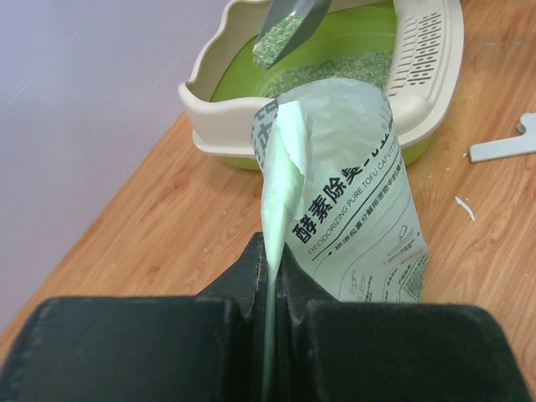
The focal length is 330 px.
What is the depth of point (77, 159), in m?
0.606
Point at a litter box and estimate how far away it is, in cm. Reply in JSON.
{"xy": [421, 31], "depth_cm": 39.1}
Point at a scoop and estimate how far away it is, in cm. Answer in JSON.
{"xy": [293, 20], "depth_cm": 40.4}
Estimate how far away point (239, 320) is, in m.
0.042
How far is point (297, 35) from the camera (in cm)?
41.0
